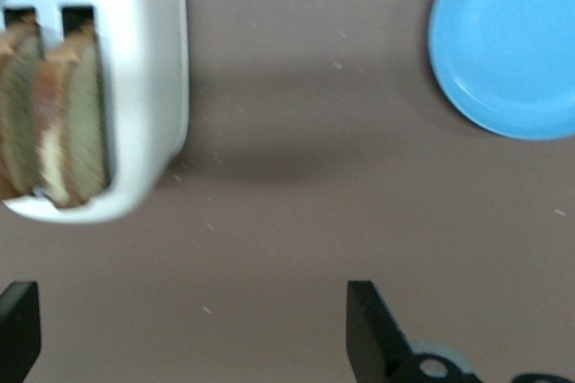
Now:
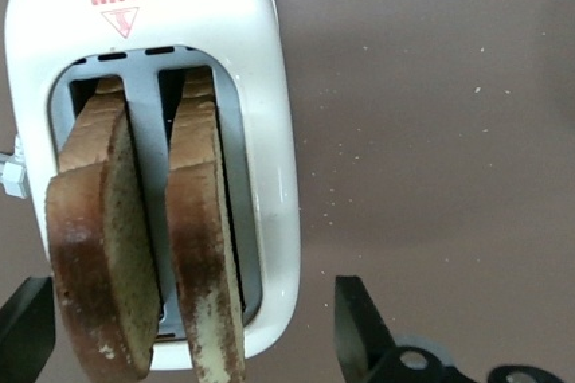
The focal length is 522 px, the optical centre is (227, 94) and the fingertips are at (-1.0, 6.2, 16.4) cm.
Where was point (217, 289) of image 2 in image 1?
[59, 131]
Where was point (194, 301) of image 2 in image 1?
[43, 135]
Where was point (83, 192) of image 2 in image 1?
out of view
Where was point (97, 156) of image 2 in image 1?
[5, 50]
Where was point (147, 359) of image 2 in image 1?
[24, 187]
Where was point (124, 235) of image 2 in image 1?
[18, 105]
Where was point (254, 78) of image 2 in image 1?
[120, 17]
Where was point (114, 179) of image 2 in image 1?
[15, 66]
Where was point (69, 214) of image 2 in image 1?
out of view
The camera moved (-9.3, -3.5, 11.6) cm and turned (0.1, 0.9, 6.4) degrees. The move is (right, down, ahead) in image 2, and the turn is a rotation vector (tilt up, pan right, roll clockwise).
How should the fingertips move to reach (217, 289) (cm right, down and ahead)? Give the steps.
In image 1: (59, 131)
Lens distortion: small
Without the rotation = (59, 131) rotated by (-0.1, -0.9, -6.4) degrees = (55, 151)
Parallax in x = 55 − 217 = -162 px
Pixels from centre = 55 − 227 = -172 px
Depth = (focal length × move right − pixels from centre × move ahead) / parallax = (522 × (-9.3) − (-172) × 11.6) / (-162) = (-4854.6 − (-1995.2)) / (-162) = -2859.4 / (-162) = 17.7 cm
Right of the camera = (x − centre x) × depth / focal length = (217 − 227) × 17.7 / 522 = -0.3 cm
Down from the camera = (y − centre y) × depth / focal length = (289 − 94) × 17.7 / 522 = 6.6 cm
From the fingertips = (right, down, depth) − fingertips = (-0.3, 6.6, 17.7) − (-1.0, 6.2, 16.4) = (0.7, 0.4, 1.3) cm
Between the fingers? maybe
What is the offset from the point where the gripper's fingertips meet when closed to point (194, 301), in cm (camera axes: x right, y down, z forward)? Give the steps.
In image 1: (43, 135)
Lens distortion: small
Without the rotation = (43, 135) rotated by (-0.1, -0.9, -6.4) degrees = (40, 157)
Parallax in x = 40 − 194 = -154 px
Pixels from centre = 40 − 227 = -187 px
Depth = (focal length × move right − pixels from centre × move ahead) / parallax = (522 × (-9.3) − (-187) × 11.6) / (-154) = (-4854.6 − (-2169.2)) / (-154) = -2685.4 / (-154) = 17.4 cm
Right of the camera = (x − centre x) × depth / focal length = (194 − 227) × 17.4 / 522 = -1.1 cm
Down from the camera = (y − centre y) × depth / focal length = (301 − 94) × 17.4 / 522 = 6.9 cm
From the fingertips = (right, down, depth) − fingertips = (-1.1, 6.9, 17.4) − (-1.0, 6.2, 16.4) = (-0.1, 0.7, 1.0) cm
Between the fingers? maybe
